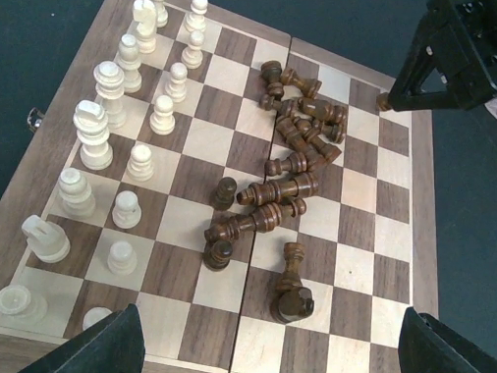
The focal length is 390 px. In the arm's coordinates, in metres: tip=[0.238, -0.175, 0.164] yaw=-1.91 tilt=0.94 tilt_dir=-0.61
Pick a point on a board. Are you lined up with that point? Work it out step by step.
Board: pixel (206, 324)
Going straight down, the gripper lands at: (191, 359)
Gap right in the image: about 0.007 m
Gap up in the image: about 0.018 m
Image right, in the arm's axes = (cos(yaw), sin(yaw)) = (cos(-1.91), sin(-1.91)) = (-0.333, -0.943)
Image up, in the arm's axes = (-sin(yaw), cos(yaw)) = (0.943, -0.333)
Move = gap right * image right + gap up * image up = 0.007 * (-0.333, -0.943) + 0.018 * (0.943, -0.333) = (0.015, -0.013) m
Goal = tip + move = (0.238, -0.175) + (0.015, -0.013) = (0.253, -0.188) m
Length of the move = sqrt(0.015^2 + (-0.013)^2) = 0.01985 m
Lined up (within 0.02 m)? 0.01985 < 0.02, so yes
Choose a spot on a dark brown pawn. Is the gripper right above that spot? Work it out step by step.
Dark brown pawn: pixel (309, 86)
Going straight down, the gripper lands at: (191, 359)
Gap right in the image: about 0.069 m
Gap up in the image: about 0.193 m
Image right, in the arm's axes = (cos(yaw), sin(yaw)) = (cos(-1.91), sin(-1.91)) = (-0.333, -0.943)
Image up, in the arm's axes = (-sin(yaw), cos(yaw)) = (0.943, -0.333)
Move = gap right * image right + gap up * image up = 0.069 * (-0.333, -0.943) + 0.193 * (0.943, -0.333) = (0.159, -0.129) m
Goal = tip + move = (0.238, -0.175) + (0.159, -0.129) = (0.397, -0.304) m
Length of the move = sqrt(0.159^2 + (-0.129)^2) = 0.205 m
Lined up (within 0.02 m)? 0.205 >= 0.02, so no
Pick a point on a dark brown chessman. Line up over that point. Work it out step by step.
Dark brown chessman: pixel (267, 216)
Going straight down, the gripper lands at: (191, 359)
Gap right in the image: about 0.037 m
Gap up in the image: about 0.082 m
Image right, in the arm's axes = (cos(yaw), sin(yaw)) = (cos(-1.91), sin(-1.91)) = (-0.333, -0.943)
Image up, in the arm's axes = (-sin(yaw), cos(yaw)) = (0.943, -0.333)
Move = gap right * image right + gap up * image up = 0.037 * (-0.333, -0.943) + 0.082 * (0.943, -0.333) = (0.065, -0.062) m
Goal = tip + move = (0.238, -0.175) + (0.065, -0.062) = (0.303, -0.237) m
Length of the move = sqrt(0.065^2 + (-0.062)^2) = 0.090 m
Lined up already (within 0.02 m)? 0.090 >= 0.02, so no
